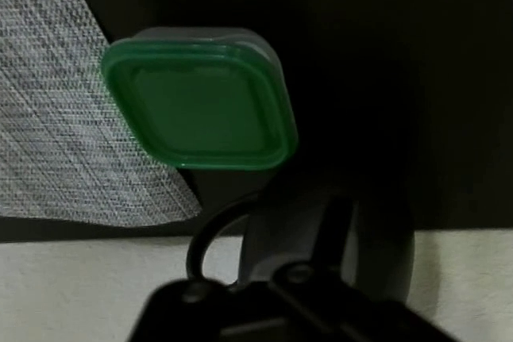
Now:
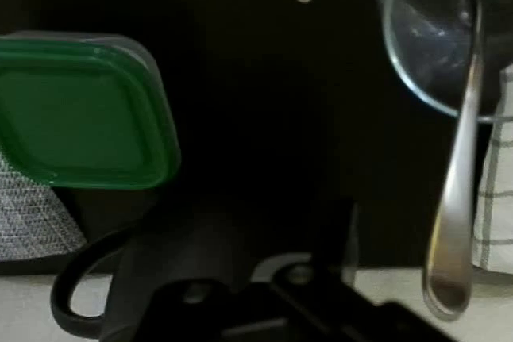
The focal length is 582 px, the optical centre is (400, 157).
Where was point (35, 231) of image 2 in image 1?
[158, 202]
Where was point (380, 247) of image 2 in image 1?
[476, 211]
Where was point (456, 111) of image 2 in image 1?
out of view
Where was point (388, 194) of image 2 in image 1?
[487, 163]
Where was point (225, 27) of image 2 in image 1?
[339, 15]
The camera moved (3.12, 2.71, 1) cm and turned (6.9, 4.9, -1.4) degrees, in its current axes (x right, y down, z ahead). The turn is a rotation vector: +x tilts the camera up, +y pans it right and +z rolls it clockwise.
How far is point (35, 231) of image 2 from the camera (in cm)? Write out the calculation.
In image 1: (158, 202)
Lens distortion: small
Without the rotation = (158, 202) rotated by (-6.9, -4.9, 1.4) degrees = (91, 270)
Parallax in x = 91 - 35 = 56 px
Pixels from centre = 91 - 400 = -309 px
Depth = (focal length * move right - pixels from centre * move ahead) / parallax = (582 * 3.12 - (-309) * 1) / 56 = (1815.84 - (-309)) / 56 = 2124.84 / 56 = 37.9 cm
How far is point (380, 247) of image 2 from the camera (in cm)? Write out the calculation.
In image 1: (476, 211)
Lens distortion: small
Without the rotation = (476, 211) rotated by (-6.9, -4.9, 1.4) degrees = (424, 283)
Parallax in x = 424 - 380 = 44 px
Pixels from centre = 424 - 400 = 24 px
Depth = (focal length * move right - pixels from centre * move ahead) / parallax = (582 * 3.12 - 24 * 1) / 44 = (1815.84 - 24) / 44 = 1791.84 / 44 = 40.7 cm
